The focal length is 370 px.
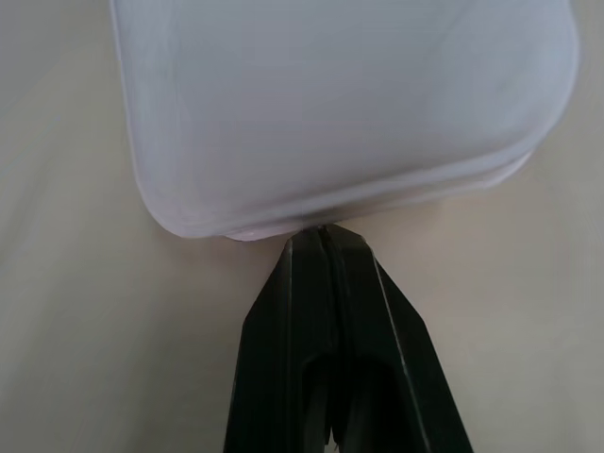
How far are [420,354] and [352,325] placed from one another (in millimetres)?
11

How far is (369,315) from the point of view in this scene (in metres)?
0.059

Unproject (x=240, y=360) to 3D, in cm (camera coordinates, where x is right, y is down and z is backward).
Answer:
(-0.9, 2.1, -5.8)

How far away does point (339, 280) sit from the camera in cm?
6.5

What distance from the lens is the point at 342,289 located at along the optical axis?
0.064 metres

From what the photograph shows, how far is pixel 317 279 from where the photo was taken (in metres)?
0.066

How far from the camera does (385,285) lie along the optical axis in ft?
0.220

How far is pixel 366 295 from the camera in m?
0.063

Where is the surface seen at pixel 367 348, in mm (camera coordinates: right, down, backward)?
(10, 18, -55)

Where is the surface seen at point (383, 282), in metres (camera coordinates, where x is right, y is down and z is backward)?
(0.016, 0.010, -0.067)

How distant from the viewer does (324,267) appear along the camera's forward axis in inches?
2.72

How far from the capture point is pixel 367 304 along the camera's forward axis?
0.061 meters

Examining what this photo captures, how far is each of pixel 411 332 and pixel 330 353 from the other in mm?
14

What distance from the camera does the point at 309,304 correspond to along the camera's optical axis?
61mm
